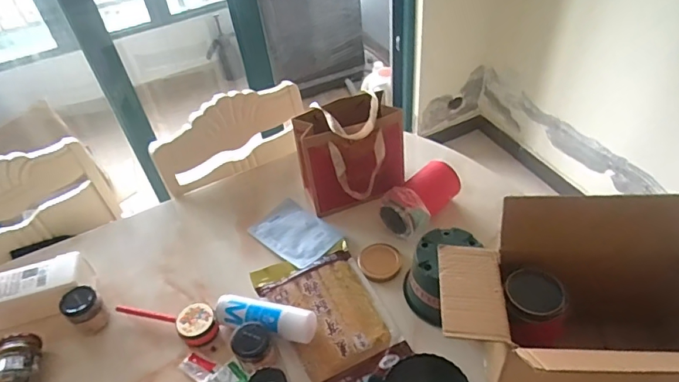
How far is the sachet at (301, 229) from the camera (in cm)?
93.8
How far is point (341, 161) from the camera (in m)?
0.862
